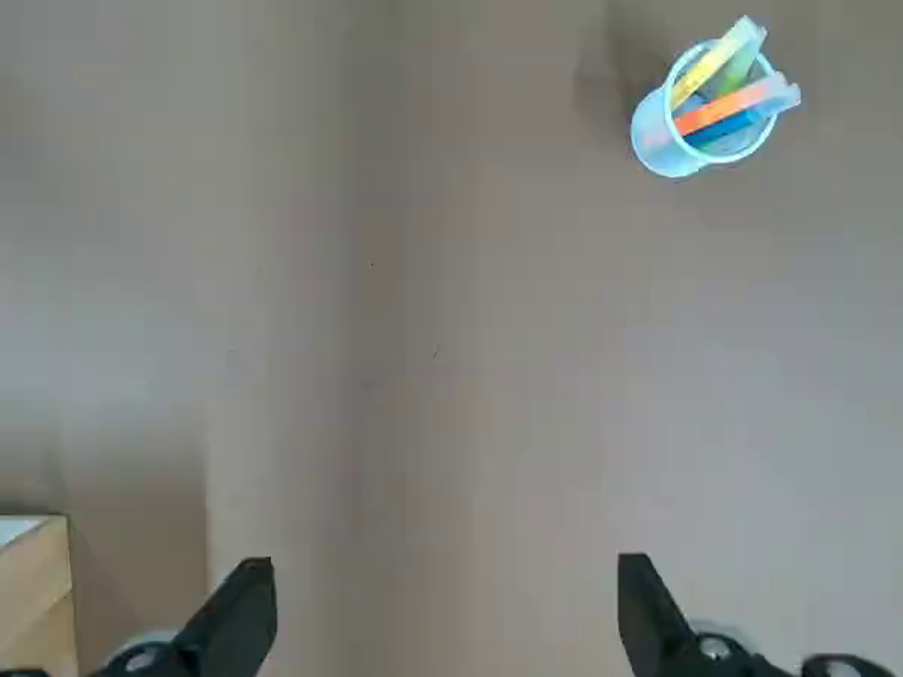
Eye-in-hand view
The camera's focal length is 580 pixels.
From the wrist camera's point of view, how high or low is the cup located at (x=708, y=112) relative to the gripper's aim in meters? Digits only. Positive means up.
+0.21

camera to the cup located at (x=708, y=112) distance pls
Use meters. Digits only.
0.46

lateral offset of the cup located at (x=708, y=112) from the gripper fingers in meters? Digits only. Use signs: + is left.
-0.19

